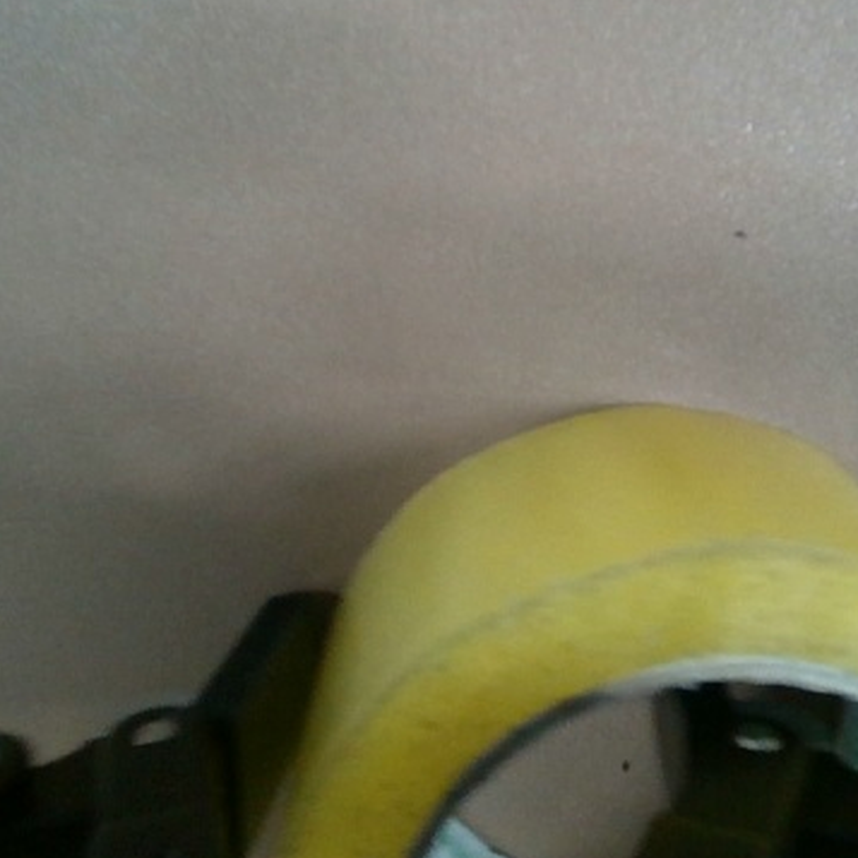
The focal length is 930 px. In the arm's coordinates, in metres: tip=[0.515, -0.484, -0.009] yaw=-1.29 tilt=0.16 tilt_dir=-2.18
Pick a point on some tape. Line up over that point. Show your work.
Tape: at (609, 546)
Going straight down, the gripper lands at: (485, 679)
Error right in the image ≈ 0.014 m
Error up in the image ≈ 0.046 m
Image right, in the arm's axes = (cos(yaw), sin(yaw)) = (cos(-1.29), sin(-1.29)) = (0.277, -0.961)
Image up, in the arm's axes = (-sin(yaw), cos(yaw)) = (0.961, 0.277)
Move = error right × image right + error up × image up = 0.014 × (0.277, -0.961) + 0.046 × (0.961, 0.277) = (0.048, -0.001) m
New position = tip + move = (0.515, -0.484) + (0.048, -0.001) = (0.563, -0.485) m
Length of the move = √(0.048² + (-0.001)²) = 0.048 m
Lined up already (within 0.02 m)? 0.048 ≥ 0.02, so no
